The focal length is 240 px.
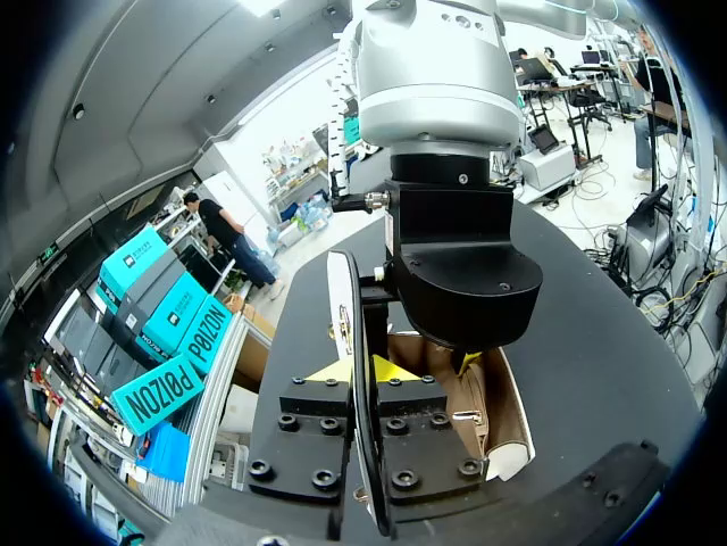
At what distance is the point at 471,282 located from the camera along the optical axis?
92 mm

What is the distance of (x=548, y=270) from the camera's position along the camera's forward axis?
0.294 m

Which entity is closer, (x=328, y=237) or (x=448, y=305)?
(x=448, y=305)

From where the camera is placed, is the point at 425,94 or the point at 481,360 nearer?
the point at 425,94

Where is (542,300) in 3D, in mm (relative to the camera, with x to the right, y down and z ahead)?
(254, 42, 270)

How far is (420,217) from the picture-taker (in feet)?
0.383

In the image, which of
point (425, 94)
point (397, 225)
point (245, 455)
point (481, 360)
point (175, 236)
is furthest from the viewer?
point (175, 236)

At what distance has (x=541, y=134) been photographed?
4.068 feet

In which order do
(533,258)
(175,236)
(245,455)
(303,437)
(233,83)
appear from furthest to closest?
(233,83)
(175,236)
(245,455)
(533,258)
(303,437)

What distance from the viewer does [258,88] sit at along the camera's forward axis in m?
3.476

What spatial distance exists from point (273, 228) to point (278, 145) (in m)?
1.889

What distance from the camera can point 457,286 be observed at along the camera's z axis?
0.300ft

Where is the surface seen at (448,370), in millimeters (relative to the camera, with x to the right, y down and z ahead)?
(101, 117, 255)

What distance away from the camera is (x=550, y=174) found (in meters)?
1.270

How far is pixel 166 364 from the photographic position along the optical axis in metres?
0.548

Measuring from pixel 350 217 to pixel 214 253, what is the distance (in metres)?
2.215

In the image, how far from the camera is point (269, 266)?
3611mm

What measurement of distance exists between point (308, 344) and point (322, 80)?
17.581ft

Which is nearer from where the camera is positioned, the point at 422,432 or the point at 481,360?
the point at 422,432

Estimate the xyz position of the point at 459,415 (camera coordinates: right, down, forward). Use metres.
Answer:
(0.101, 0.151, 0.204)

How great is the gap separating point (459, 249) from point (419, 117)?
0.227 ft

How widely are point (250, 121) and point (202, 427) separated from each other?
18.415 ft

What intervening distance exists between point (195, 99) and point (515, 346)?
544.7cm
